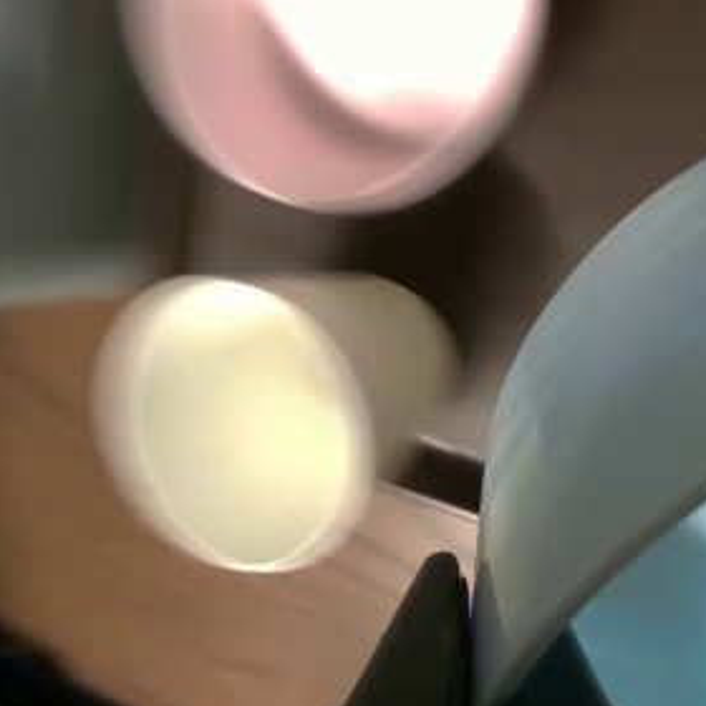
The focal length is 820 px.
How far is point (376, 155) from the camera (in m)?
0.262
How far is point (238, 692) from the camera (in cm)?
33.5
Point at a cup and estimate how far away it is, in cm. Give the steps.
Position in the image: (271, 376)
Endpoints: (273, 278), (273, 571)
Span in the image = 571 - 278 = 293 px
Actual span ≈ 7.3 cm
Depth = focal length * actual span / span in the image = 820 * 7.3 / 293 = 20.4 cm
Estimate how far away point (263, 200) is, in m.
0.285
